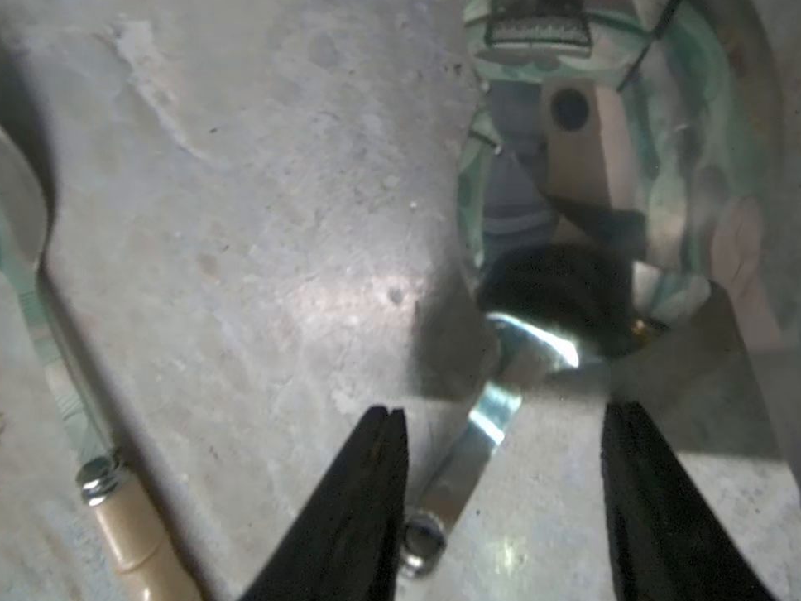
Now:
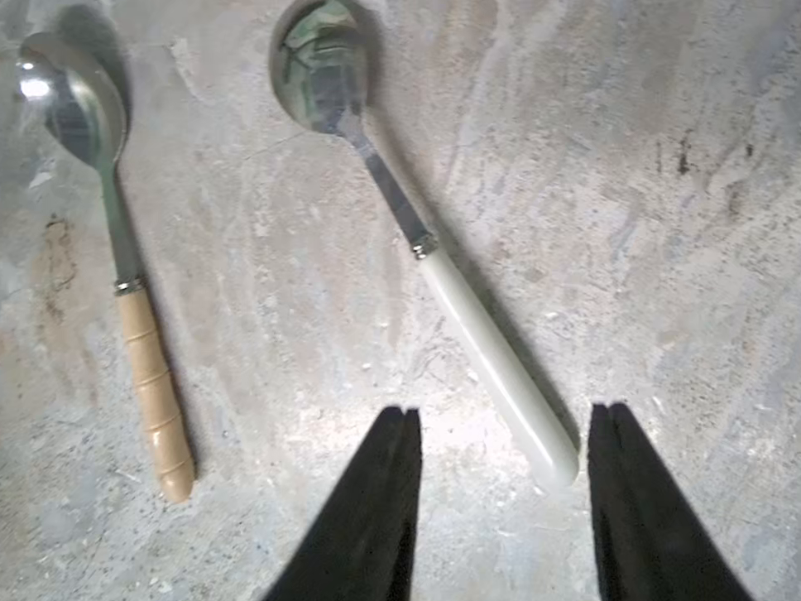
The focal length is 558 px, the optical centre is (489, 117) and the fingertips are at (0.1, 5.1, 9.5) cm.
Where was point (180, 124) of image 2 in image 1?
[161, 200]
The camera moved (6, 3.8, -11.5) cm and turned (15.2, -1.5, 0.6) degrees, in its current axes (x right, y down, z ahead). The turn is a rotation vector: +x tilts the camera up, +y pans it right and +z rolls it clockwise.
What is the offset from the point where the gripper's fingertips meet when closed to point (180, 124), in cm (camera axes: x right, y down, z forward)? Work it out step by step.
Match in image 1: (161, 200)
Lens distortion: small
Corrected for the turn = (161, 200) rotated by (-15.2, 1.5, -0.6) degrees = (157, 363)
Disparity in y = 363 − 124 = 239 px
Pixels from centre = 363 − 117 = 246 px
Depth = (focal length × move down − pixels from centre × move ahead) ÷ disparity = (558 × 3.8 − 246 × (-11.5)) ÷ 239 = (2120.4 − (-2829)) ÷ 239 = 4949.4 ÷ 239 = 20.7 cm
Right of the camera = (x − centre x) × depth ÷ focal length = (180 − 489) × 20.7 ÷ 558 = -11.5 cm
Down from the camera = (y − centre y) × depth ÷ focal length = (124 − 117) × 20.7 ÷ 558 = 0.3 cm
From the fingertips = (right, down, depth) − fingertips = (-11.5, 0.3, 20.7) − (0.1, 5.1, 9.5) = (-11.6, -4.8, 11.2) cm
If I closed now, would that point be between the fingertips? no
